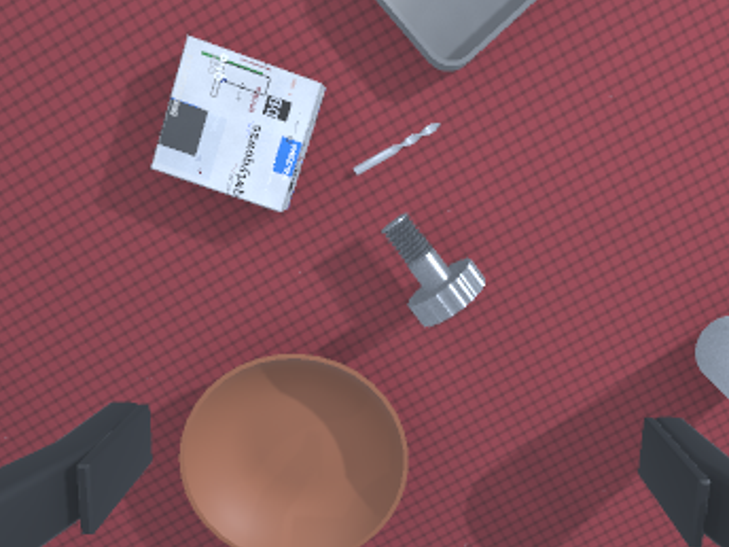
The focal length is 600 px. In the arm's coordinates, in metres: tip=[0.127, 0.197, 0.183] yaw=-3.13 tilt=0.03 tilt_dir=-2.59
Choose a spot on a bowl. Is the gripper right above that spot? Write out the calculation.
Bowl: pixel (293, 459)
Spot straight below the gripper: (394, 242)
Error right in the picture: about -0.064 m
Error up in the picture: about -0.148 m
Picture right, in the arm's axes = (cos(yaw), sin(yaw)) = (cos(-3.13), sin(-3.13)) = (-1.000, -0.012)
Picture up, in the arm's axes = (-sin(yaw), cos(yaw)) = (0.012, -1.000)
Move = error right * picture right + error up * picture up = -0.064 * (-1.000, -0.012) + (-0.148) * (0.012, -1.000) = (0.062, 0.149) m
Target = tip + move = (0.127, 0.197) + (0.062, 0.149) = (0.189, 0.346) m
Length of the move = sqrt(0.062^2 + 0.149^2) = 0.161 m
Lined up (within 0.02 m)? 0.161 >= 0.02, so no
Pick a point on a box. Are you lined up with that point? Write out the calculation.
Box: pixel (238, 126)
Spot straight below the gripper: (394, 242)
Error right in the picture: about -0.091 m
Error up in the picture: about 0.070 m
Picture right, in the arm's axes = (cos(yaw), sin(yaw)) = (cos(-3.13), sin(-3.13)) = (-1.000, -0.012)
Picture up, in the arm's axes = (-sin(yaw), cos(yaw)) = (0.012, -1.000)
Move = error right * picture right + error up * picture up = -0.091 * (-1.000, -0.012) + 0.070 * (0.012, -1.000) = (0.092, -0.069) m
Target = tip + move = (0.127, 0.197) + (0.092, -0.069) = (0.219, 0.128) m
Length of the move = sqrt(0.092^2 + (-0.069)^2) = 0.115 m
Lined up (within 0.02 m)? 0.115 >= 0.02, so no
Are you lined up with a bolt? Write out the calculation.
Bolt: pixel (433, 274)
Spot straight below the gripper: (394, 242)
Error right in the picture: about 0.024 m
Error up in the picture: about -0.013 m
Picture right, in the arm's axes = (cos(yaw), sin(yaw)) = (cos(-3.13), sin(-3.13)) = (-1.000, -0.012)
Picture up, in the arm's axes = (-sin(yaw), cos(yaw)) = (0.012, -1.000)
Move = error right * picture right + error up * picture up = 0.024 * (-1.000, -0.012) + (-0.013) * (0.012, -1.000) = (-0.024, 0.013) m
Target = tip + move = (0.127, 0.197) + (-0.024, 0.013) = (0.103, 0.210) m
Length of the move = sqrt((-0.024)^2 + 0.013^2) = 0.027 m
Lined up (within 0.02 m)? 0.027 >= 0.02, so no
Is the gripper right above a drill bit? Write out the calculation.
Drill bit: pixel (395, 149)
Spot straight below the gripper: (394, 242)
Error right in the picture: about 0.000 m
Error up in the picture: about 0.059 m
Picture right, in the arm's axes = (cos(yaw), sin(yaw)) = (cos(-3.13), sin(-3.13)) = (-1.000, -0.012)
Picture up, in the arm's axes = (-sin(yaw), cos(yaw)) = (0.012, -1.000)
Move = error right * picture right + error up * picture up = 0.000 * (-1.000, -0.012) + 0.059 * (0.012, -1.000) = (0.001, -0.059) m
Target = tip + move = (0.127, 0.197) + (0.001, -0.059) = (0.128, 0.138) m
Length of the move = sqrt(0.001^2 + (-0.059)^2) = 0.059 m
Lined up (within 0.02 m)? 0.059 >= 0.02, so no
